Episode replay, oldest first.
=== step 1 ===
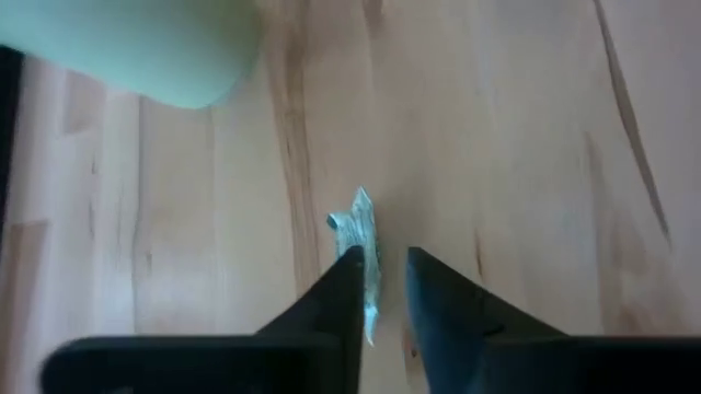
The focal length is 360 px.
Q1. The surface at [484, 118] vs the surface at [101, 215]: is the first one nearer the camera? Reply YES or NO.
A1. YES

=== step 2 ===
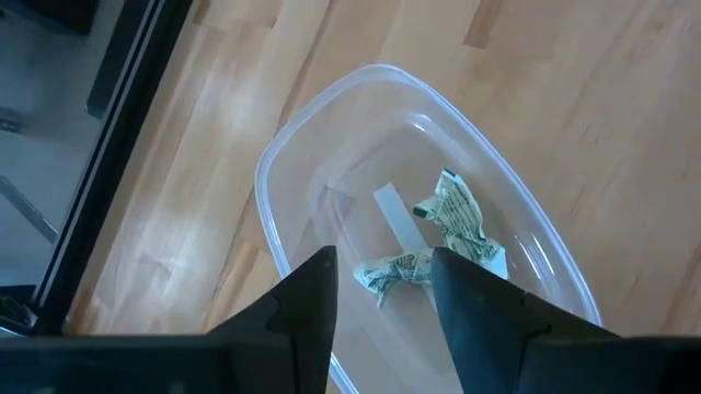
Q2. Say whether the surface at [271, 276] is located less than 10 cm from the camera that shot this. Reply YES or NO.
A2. NO

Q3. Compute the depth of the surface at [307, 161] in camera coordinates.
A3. about 20.8 cm

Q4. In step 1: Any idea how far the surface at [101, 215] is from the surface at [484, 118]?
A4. about 20.8 cm

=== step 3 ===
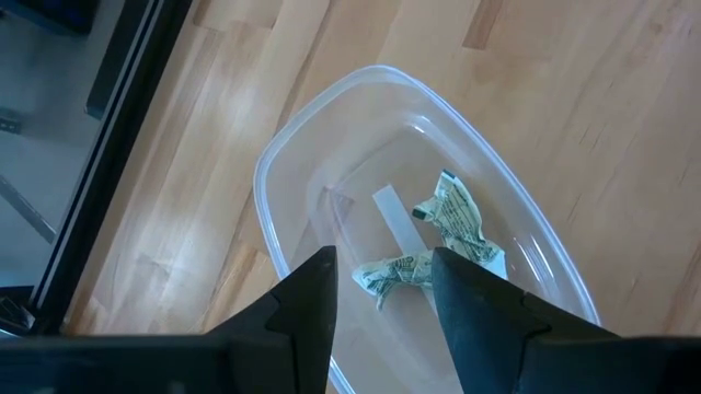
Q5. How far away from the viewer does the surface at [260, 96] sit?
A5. about 23.1 cm

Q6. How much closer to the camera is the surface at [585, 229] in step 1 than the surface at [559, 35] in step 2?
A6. 4.7 cm

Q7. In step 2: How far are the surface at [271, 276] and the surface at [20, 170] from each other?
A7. about 249.5 cm

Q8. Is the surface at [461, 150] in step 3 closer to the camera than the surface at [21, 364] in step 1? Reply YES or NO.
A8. YES

